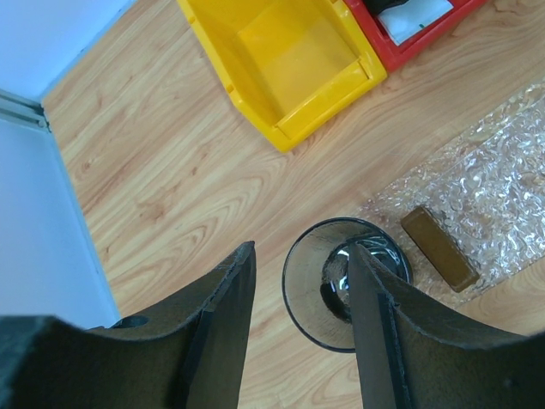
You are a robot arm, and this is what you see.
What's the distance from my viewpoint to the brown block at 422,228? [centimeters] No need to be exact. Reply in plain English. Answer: The brown block at 422,228 has a depth from the camera of 24 centimeters.
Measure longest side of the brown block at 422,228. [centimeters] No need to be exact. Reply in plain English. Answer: End to end, the brown block at 422,228 spans about 6 centimeters.
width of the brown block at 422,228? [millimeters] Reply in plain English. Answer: The breadth of the brown block at 422,228 is about 19 millimeters.
